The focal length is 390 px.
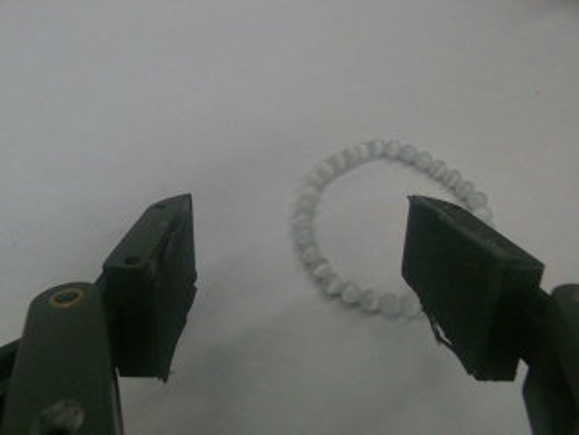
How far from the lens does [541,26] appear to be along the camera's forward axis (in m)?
0.21

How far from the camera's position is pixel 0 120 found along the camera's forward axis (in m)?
0.14

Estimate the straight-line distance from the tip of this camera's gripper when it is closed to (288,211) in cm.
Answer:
2.2

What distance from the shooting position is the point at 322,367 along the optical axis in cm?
10.8

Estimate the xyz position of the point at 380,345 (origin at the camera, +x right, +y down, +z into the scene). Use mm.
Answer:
(26, 36, 113)

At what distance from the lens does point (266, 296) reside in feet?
0.39

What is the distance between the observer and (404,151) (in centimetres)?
15.2

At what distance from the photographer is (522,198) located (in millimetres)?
146

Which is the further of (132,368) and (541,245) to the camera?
(541,245)

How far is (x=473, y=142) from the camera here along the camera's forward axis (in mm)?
159

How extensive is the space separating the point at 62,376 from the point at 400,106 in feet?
0.51

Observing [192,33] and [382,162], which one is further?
[192,33]

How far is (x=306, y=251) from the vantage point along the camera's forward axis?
0.409ft

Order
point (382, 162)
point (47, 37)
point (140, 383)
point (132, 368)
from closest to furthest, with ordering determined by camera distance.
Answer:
point (132, 368) < point (140, 383) < point (382, 162) < point (47, 37)

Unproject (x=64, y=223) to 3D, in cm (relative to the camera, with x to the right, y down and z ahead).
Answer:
(-7.4, 0.2, 12.4)

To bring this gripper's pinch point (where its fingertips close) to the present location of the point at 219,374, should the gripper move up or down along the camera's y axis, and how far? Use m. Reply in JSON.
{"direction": "down", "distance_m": 0.040}

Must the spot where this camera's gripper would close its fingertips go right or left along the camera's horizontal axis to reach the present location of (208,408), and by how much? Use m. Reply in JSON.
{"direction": "left", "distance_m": 0.022}

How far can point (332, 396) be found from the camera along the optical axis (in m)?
0.10

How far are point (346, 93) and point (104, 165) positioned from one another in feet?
0.33

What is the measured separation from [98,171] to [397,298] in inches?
4.31

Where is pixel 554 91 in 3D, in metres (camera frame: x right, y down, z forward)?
(0.115, -0.055, 0.179)

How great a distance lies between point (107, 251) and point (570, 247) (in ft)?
0.50

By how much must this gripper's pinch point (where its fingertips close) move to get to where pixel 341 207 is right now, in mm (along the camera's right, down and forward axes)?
(16, -5, 25)

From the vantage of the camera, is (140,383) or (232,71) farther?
(232,71)

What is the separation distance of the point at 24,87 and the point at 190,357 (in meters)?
0.13

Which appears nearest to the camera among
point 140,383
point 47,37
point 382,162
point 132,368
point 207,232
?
point 132,368
